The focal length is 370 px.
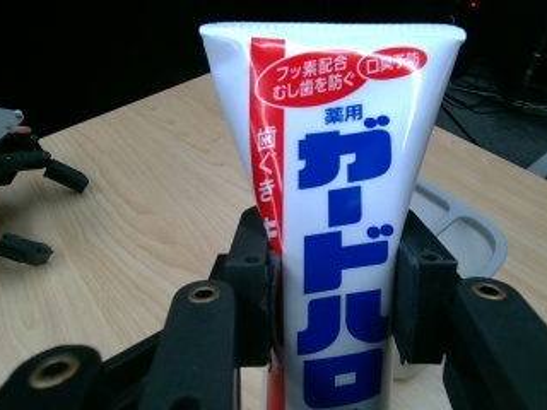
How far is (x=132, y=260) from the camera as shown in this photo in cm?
34.5

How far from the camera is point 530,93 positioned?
174.6cm

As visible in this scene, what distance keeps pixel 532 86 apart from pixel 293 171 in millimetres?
2228

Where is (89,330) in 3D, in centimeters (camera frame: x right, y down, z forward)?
(-14.5, 9.9, 30.1)

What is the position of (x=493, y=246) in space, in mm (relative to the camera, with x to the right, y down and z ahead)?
(124, 24, 203)

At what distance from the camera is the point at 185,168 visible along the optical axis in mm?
433

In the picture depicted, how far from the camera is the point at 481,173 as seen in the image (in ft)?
1.320

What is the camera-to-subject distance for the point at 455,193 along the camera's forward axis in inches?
15.04

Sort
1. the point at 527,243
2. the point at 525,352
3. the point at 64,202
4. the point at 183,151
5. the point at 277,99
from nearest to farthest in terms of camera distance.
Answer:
1. the point at 525,352
2. the point at 277,99
3. the point at 527,243
4. the point at 64,202
5. the point at 183,151

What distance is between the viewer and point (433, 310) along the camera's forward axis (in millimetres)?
72

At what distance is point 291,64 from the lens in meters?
0.070

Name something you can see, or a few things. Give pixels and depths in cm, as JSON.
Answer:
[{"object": "tube", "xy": [335, 212], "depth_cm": 7.7}]

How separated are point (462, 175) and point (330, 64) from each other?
1.270 ft

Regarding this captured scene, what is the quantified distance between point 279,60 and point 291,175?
2.2 cm

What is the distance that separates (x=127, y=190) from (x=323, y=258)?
1.226 feet

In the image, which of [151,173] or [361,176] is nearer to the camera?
[361,176]

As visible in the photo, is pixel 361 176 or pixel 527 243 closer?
pixel 361 176

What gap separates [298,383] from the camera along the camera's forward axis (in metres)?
0.086
